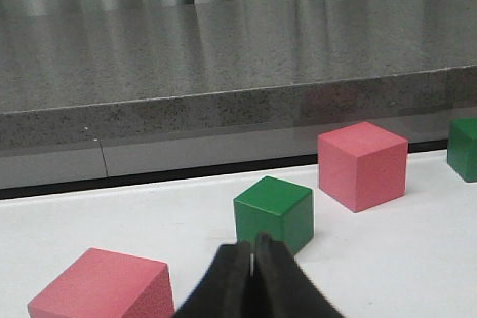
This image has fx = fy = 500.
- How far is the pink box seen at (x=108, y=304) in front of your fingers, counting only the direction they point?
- 0.153 m forward.
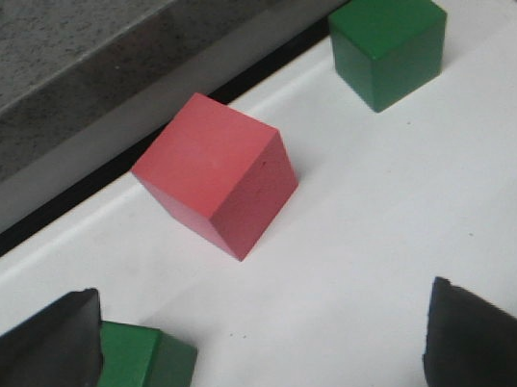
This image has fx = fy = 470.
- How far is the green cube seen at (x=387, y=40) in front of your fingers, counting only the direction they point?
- 0.180 m forward.
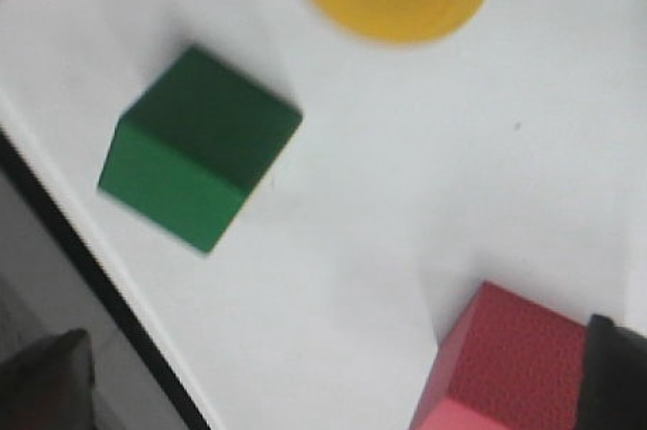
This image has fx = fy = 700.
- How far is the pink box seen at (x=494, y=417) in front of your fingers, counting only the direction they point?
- 0.103 m forward.
